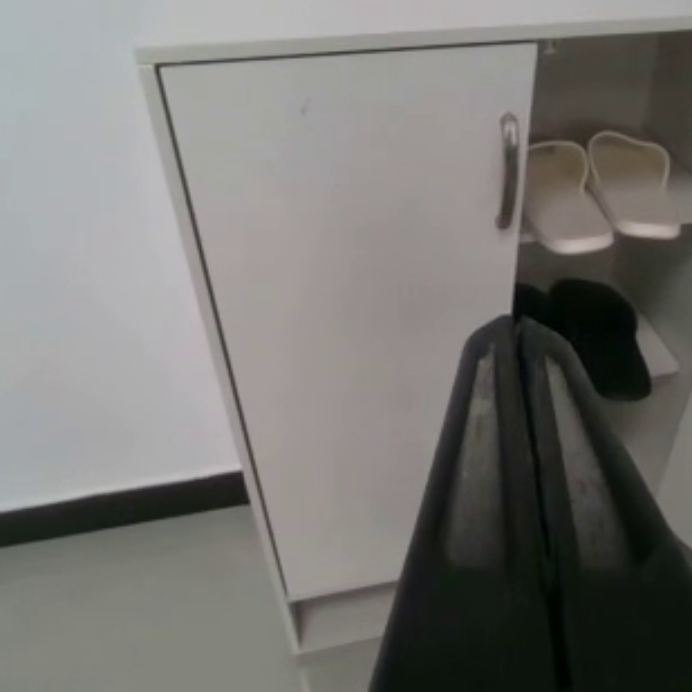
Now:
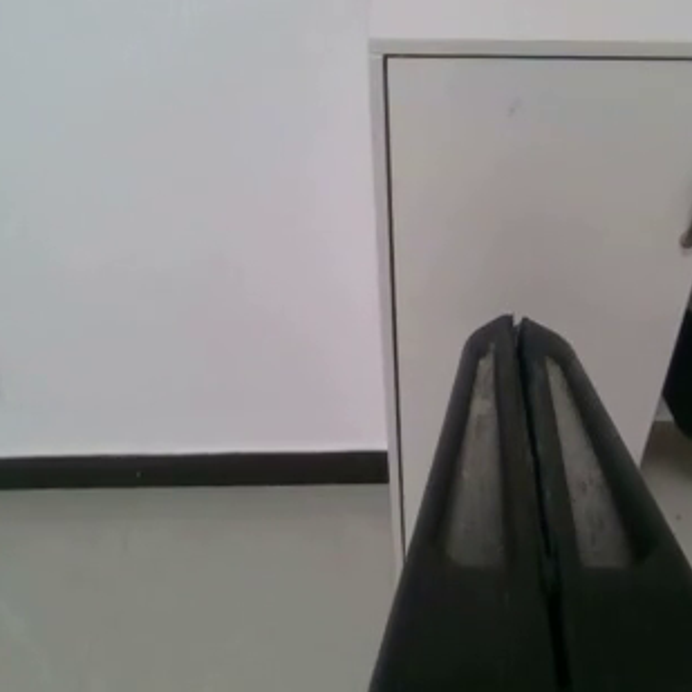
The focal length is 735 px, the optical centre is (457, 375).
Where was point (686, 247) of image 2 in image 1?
[502, 229]
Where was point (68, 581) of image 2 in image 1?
out of view
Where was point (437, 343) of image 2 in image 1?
[271, 355]
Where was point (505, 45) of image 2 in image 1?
[281, 46]
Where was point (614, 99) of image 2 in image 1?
[404, 91]
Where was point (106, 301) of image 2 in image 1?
out of view
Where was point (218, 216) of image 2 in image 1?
[27, 249]
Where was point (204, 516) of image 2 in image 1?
[68, 567]
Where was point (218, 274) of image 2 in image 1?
[38, 310]
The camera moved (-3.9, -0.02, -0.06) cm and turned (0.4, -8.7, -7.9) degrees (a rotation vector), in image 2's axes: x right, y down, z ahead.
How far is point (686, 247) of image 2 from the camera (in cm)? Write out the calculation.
In image 1: (502, 229)
Lens distortion: small
Without the rotation = (502, 229) rotated by (-0.4, 8.7, 7.9) degrees = (635, 247)
Parallax in x = 635 − 686 = -51 px
Pixels from centre = 635 − 457 = 178 px
Depth = (focal length × move right − pixels from centre × move ahead) / parallax = (735 × (-3.9) − 178 × (-0.06)) / (-51) = (-2866.5 − (-10.68)) / (-51) = -2855.82 / (-51) = 56.0 cm
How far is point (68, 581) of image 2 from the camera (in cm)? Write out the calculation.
In image 1: out of view, so can't triangulate
Depth ≈ 99.6 cm
